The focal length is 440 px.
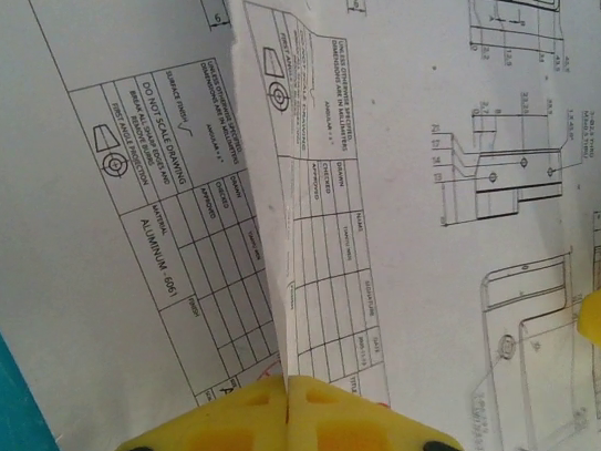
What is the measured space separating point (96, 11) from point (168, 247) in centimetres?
5.5

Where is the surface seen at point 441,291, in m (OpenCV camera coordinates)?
(0.044, 0.021, 0.138)

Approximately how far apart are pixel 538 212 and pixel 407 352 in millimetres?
70

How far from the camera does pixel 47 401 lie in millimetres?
92

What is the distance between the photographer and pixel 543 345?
160 mm

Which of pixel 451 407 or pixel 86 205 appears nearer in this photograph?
pixel 86 205

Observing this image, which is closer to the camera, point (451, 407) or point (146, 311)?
point (146, 311)

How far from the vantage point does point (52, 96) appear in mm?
91

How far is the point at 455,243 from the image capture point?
0.140 metres

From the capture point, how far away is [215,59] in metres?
0.104

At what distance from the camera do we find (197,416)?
0.237 ft

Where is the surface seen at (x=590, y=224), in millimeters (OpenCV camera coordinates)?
(110, 0, 168)

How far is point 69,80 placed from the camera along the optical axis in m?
0.092

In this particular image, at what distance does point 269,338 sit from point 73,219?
0.185ft

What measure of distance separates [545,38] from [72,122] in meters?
0.150

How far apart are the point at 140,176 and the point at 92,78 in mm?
23

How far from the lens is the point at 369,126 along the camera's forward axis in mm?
124

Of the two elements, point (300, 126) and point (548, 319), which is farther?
point (548, 319)

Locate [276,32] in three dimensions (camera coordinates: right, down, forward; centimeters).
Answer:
(-0.6, -4.7, 10.7)

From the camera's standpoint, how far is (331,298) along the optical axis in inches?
4.77

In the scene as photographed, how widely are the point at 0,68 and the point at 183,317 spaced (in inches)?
2.61
